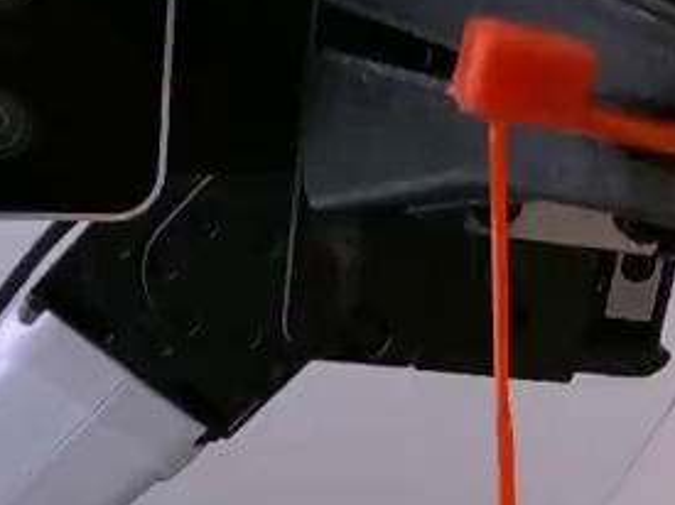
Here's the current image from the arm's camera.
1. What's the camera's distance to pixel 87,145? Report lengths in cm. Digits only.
13.2
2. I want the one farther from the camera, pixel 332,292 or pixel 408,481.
pixel 408,481
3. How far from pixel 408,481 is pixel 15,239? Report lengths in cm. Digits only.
36.9
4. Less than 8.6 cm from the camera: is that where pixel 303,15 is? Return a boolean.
False
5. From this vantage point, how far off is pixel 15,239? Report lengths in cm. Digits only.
78.3
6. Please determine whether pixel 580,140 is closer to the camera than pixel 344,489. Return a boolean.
True
